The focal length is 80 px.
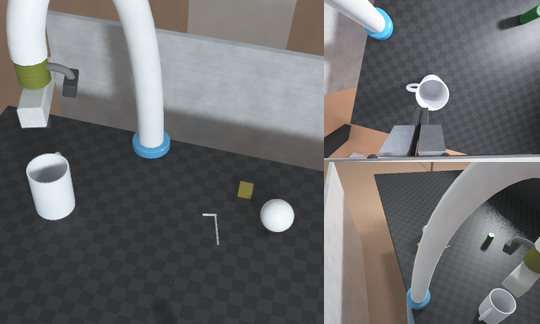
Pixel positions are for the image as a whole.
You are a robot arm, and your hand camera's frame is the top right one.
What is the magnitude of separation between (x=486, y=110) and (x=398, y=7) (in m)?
0.50

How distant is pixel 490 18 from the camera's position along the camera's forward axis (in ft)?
0.90

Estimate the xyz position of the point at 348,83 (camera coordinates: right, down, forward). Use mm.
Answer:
(-592, 18, 557)

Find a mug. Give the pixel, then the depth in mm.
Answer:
(431, 92), 308 mm

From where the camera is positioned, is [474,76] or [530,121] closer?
[474,76]

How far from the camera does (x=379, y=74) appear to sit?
11.66 inches

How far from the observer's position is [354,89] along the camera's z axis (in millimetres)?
1140

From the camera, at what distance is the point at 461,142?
35.2cm

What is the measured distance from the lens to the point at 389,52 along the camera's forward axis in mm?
285

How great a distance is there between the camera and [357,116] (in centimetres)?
32.1

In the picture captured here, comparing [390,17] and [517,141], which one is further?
[517,141]

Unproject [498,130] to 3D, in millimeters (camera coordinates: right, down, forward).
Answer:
(293, 217, 347)

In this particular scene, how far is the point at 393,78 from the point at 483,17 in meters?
0.39

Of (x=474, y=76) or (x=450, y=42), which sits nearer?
(x=450, y=42)

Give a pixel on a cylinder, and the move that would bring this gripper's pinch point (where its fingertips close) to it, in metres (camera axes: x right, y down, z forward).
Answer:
[530, 15], offset (0.320, -0.246, 0.149)

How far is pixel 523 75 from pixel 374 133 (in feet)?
5.95

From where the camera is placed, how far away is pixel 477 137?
350mm

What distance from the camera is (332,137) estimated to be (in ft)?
3.32

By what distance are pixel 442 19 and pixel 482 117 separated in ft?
1.36
